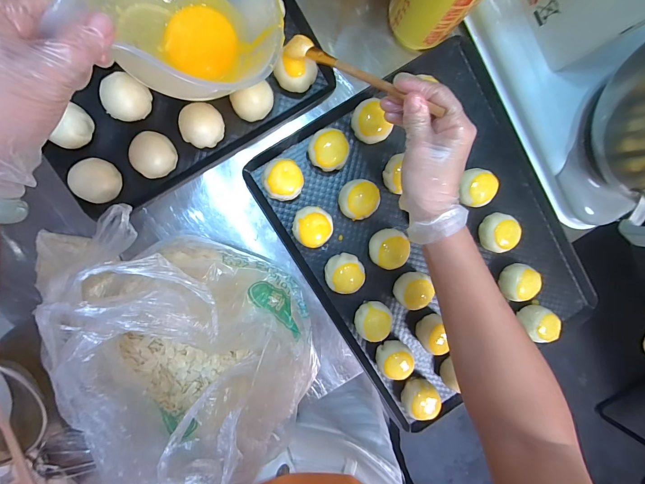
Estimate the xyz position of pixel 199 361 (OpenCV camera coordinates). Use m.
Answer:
(-0.139, 0.135, 0.360)

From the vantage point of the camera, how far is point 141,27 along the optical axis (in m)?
0.298

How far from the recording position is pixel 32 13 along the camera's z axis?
184mm

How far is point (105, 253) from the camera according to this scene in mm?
344

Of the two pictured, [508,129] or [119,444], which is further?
[508,129]

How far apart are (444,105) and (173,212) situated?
32.9 cm

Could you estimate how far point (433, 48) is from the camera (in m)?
0.420

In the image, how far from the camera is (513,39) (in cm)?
40.5

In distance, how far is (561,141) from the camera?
42.4 cm

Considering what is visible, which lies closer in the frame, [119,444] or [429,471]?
[119,444]

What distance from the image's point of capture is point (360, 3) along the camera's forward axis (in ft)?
1.364

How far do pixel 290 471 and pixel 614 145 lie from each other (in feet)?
1.713

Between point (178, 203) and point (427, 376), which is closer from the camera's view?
point (178, 203)

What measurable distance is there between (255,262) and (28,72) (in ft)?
0.781

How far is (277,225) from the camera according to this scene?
41.5 centimetres

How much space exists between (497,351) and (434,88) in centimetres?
22.8

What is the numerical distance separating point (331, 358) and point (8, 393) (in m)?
0.396

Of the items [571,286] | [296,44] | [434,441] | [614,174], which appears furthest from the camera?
[434,441]

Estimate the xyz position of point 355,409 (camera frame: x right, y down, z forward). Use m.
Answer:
(0.055, 0.283, 0.540)

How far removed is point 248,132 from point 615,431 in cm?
229.0

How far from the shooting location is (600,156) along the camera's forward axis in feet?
1.286

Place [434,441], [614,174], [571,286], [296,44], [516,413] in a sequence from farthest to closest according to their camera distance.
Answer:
[434,441] → [571,286] → [614,174] → [296,44] → [516,413]

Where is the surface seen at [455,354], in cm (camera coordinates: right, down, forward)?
(12.5, 10.6, 30.1)
